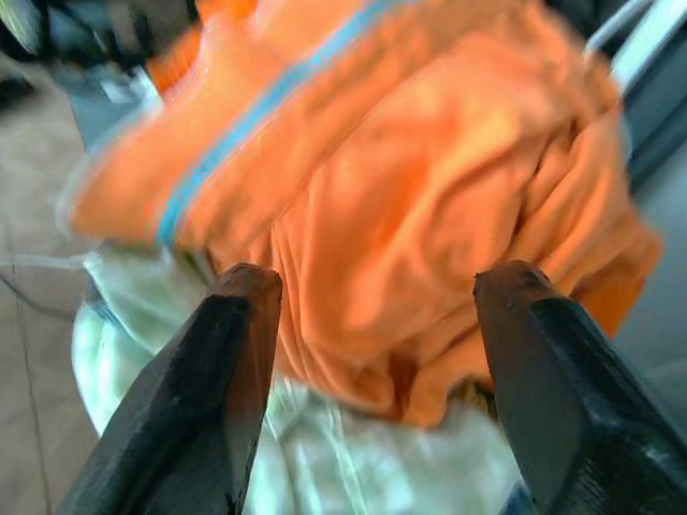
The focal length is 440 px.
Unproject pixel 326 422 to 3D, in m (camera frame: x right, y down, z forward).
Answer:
(-0.008, 0.083, 0.212)

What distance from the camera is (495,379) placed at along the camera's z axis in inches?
3.77

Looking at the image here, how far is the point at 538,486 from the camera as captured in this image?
7.3 centimetres

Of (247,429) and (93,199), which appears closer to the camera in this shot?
(247,429)

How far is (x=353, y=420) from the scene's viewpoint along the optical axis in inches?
8.40

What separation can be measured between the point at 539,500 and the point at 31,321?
997mm

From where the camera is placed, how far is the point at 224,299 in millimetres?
75

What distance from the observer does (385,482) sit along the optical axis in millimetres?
200

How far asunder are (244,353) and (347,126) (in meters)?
0.138

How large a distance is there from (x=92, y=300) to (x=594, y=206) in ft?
0.781

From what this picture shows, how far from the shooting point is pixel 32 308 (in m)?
0.847

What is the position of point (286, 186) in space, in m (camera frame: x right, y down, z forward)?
(-0.024, -0.028, 0.182)

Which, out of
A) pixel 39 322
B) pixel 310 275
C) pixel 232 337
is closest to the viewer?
pixel 232 337

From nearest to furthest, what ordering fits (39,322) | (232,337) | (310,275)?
(232,337) → (310,275) → (39,322)

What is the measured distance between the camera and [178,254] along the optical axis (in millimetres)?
202

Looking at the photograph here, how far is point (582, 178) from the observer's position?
0.178 meters

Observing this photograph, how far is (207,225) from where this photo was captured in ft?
0.611

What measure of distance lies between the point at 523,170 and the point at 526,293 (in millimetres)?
109

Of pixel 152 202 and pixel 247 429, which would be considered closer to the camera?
pixel 247 429

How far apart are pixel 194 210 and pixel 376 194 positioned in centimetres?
7.7

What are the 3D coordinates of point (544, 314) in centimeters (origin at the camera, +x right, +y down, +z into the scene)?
(3.3, 1.0, 7.1)

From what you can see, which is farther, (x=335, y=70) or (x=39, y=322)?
(x=39, y=322)

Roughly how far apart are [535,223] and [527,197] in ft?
0.037
